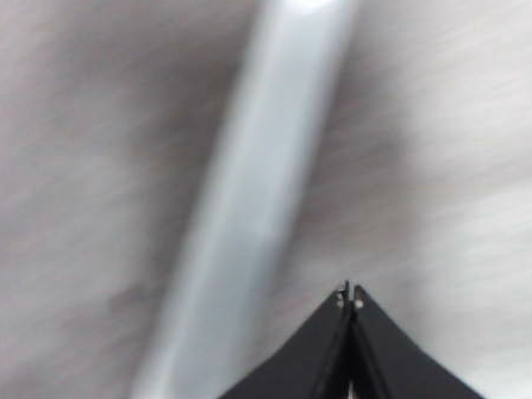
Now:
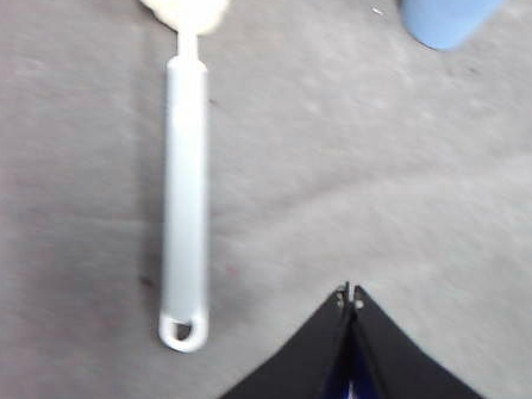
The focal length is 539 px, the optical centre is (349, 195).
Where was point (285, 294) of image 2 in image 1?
hidden
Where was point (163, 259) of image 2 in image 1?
[180, 257]
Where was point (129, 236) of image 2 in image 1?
[126, 197]
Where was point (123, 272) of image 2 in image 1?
[97, 269]
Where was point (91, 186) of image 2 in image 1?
[77, 78]
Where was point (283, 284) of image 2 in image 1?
hidden
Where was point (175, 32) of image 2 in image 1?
out of view
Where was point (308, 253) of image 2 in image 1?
[453, 297]
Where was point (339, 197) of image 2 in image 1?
out of view
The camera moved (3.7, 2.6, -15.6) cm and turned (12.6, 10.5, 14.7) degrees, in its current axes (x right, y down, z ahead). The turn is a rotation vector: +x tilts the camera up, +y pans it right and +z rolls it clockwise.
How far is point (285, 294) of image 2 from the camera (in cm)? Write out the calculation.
In image 1: hidden, so can't triangulate
Estimated depth ≈ 29.4 cm
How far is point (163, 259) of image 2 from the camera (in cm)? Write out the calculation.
In image 1: (180, 257)
Lens distortion: small
Corrected for the turn = (180, 257) rotated by (-12.6, -10.5, -14.7) degrees = (91, 453)
Parallax in y = 453 − 259 = 194 px
Pixels from centre = 453 − 195 = 258 px
Depth = (focal length × move down − pixels from centre × move ahead) / parallax = (539 × 2.6 − 258 × (-15.6)) / 194 = (1401.4 − (-4024.8)) / 194 = 5426.2 / 194 = 28.0 cm
